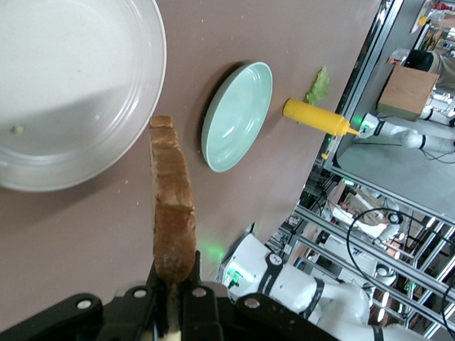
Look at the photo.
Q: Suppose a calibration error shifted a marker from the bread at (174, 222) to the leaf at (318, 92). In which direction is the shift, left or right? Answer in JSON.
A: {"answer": "right"}
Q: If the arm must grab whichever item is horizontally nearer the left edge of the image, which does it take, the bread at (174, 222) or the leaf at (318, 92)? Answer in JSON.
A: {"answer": "the bread"}
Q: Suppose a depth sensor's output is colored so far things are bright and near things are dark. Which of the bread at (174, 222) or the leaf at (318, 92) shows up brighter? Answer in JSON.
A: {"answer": "the leaf"}
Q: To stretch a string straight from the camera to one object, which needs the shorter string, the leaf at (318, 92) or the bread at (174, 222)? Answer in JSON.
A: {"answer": "the bread"}
